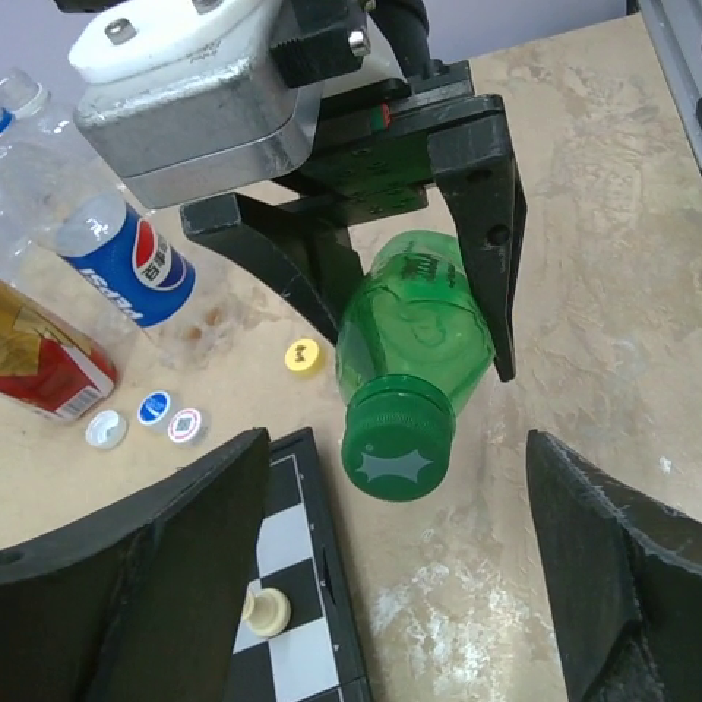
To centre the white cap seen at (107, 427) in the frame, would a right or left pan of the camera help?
left
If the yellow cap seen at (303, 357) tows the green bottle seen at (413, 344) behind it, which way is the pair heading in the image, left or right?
left
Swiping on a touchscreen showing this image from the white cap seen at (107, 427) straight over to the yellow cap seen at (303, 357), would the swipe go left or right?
right
